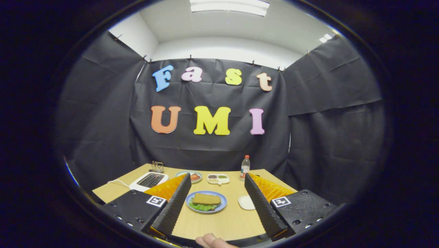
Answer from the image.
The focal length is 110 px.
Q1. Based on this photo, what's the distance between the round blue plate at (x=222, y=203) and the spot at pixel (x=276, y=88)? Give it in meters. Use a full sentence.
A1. The distance from the round blue plate at (x=222, y=203) to the spot at pixel (x=276, y=88) is 1.423 meters.

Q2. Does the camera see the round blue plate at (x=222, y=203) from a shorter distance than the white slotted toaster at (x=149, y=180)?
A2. no

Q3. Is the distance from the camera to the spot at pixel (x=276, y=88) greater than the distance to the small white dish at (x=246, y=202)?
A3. yes

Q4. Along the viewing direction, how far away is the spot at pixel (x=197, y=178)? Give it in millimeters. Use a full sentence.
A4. The spot at pixel (x=197, y=178) sits 704 millimeters from the camera.

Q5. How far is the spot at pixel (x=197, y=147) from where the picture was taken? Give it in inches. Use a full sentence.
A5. Seen from the camera, the spot at pixel (x=197, y=147) lies at a depth of 41.2 inches.

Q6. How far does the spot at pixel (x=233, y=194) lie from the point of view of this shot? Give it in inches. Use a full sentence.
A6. The z-distance from the camera to the spot at pixel (x=233, y=194) is 20.7 inches.

